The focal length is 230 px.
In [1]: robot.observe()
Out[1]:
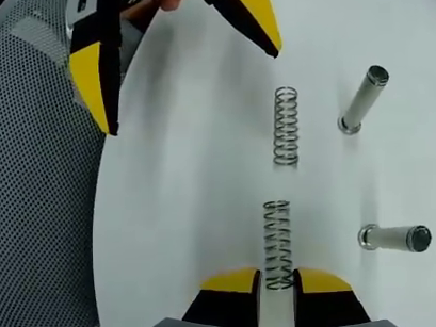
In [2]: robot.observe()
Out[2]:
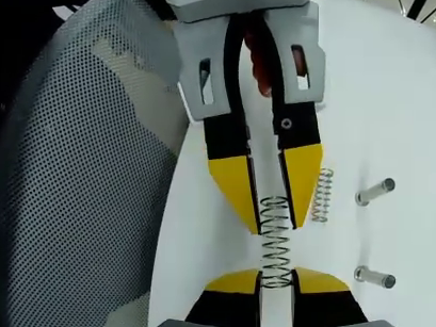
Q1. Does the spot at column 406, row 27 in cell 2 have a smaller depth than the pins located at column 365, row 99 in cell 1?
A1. no

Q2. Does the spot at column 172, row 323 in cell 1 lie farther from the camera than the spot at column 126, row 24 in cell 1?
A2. no

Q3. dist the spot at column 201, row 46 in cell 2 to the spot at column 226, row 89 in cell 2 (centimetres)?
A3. 2.9

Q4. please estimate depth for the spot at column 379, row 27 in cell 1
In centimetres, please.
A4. 15.6

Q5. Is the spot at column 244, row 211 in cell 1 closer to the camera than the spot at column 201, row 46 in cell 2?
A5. no

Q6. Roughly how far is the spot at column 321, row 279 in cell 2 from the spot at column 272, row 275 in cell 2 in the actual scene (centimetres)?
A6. 4.1

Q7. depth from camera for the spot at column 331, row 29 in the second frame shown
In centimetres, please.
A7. 28.5

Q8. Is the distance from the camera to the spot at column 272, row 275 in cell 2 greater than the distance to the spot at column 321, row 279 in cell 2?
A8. yes

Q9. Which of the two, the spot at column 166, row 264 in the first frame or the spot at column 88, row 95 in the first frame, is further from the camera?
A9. spot at column 166, row 264 in the first frame

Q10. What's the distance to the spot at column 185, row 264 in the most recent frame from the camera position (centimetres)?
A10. 20.8

